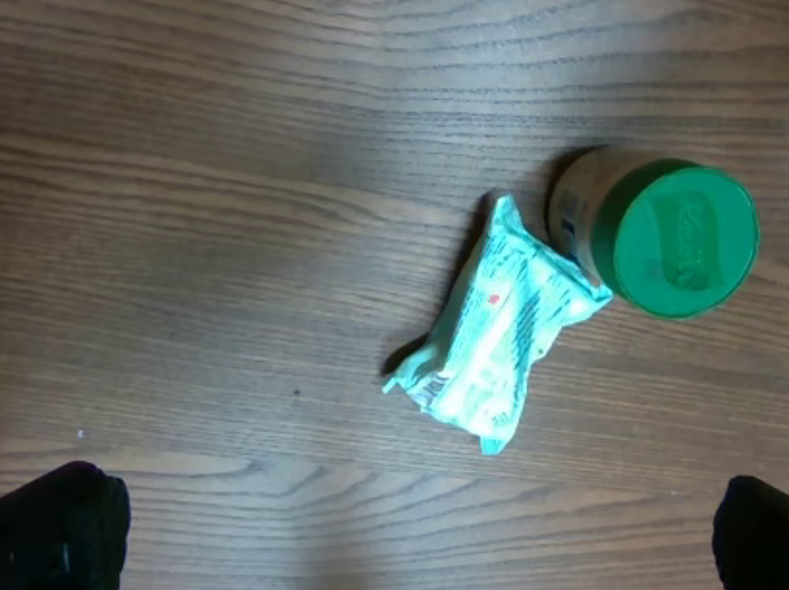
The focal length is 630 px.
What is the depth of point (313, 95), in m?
0.303
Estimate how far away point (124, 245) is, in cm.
31.2
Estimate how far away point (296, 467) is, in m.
0.361
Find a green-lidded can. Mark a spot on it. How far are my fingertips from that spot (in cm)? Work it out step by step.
Where the fingertips would meet: at (412, 500), depth ≈ 9.5 cm
Green-lidded can: at (654, 222), depth ≈ 25.4 cm
Forward = object depth - fingertip depth = 25.4 - 9.5 = 15.9 cm
Right of the fingertips ≈ 9.7 cm
Down from the fingertips ≈ -5.7 cm
Straight-line distance = √(forward² + right² + down²) = √(15.9² + 9.7² + (-5.7)²) = 19.5 cm
